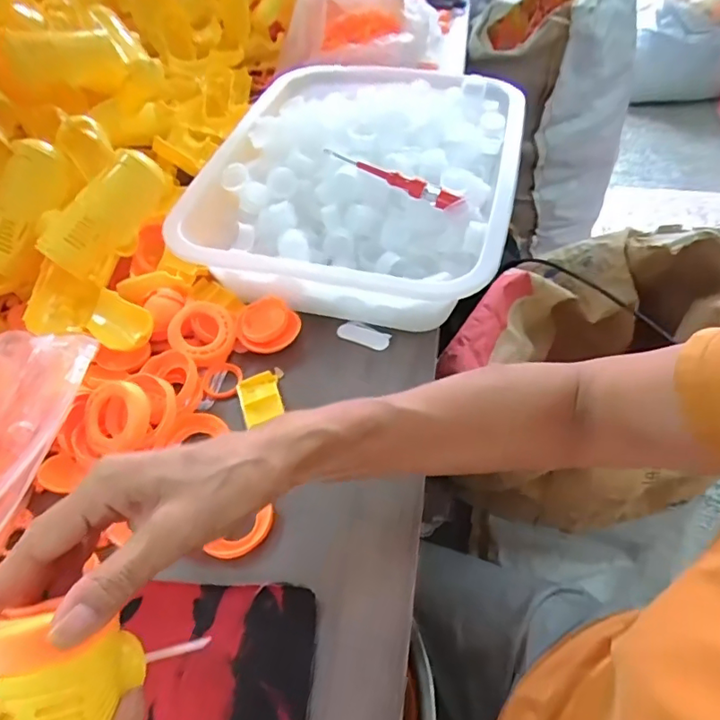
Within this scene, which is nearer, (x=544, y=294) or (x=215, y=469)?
(x=215, y=469)

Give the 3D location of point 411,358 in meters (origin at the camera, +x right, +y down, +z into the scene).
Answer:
(0.048, -0.001, 0.502)

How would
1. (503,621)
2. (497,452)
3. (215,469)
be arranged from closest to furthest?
1. (215,469)
2. (497,452)
3. (503,621)

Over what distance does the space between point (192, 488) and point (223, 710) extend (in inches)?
6.64

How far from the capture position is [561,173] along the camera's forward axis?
122.9cm

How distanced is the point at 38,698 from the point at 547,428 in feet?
0.911

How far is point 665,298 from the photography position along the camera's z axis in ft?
2.530

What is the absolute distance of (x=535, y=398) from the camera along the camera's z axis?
32.8cm

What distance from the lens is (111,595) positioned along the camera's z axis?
21.9cm

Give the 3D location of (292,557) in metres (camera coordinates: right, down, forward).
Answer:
(-0.046, 0.135, 0.370)

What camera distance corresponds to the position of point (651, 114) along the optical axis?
2.271m

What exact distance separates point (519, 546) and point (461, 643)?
0.969 feet

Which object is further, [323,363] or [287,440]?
[323,363]

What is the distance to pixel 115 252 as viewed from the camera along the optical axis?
498 millimetres

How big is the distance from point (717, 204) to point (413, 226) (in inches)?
76.57

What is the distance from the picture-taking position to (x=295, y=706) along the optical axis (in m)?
0.322

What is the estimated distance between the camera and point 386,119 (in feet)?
1.859

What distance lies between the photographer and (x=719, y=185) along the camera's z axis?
2034 mm

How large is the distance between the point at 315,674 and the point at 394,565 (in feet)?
0.268

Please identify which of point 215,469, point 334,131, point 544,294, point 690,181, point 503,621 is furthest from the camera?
point 690,181

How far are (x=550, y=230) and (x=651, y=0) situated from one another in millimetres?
1678

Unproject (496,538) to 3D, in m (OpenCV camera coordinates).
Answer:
(0.188, 0.246, 0.747)
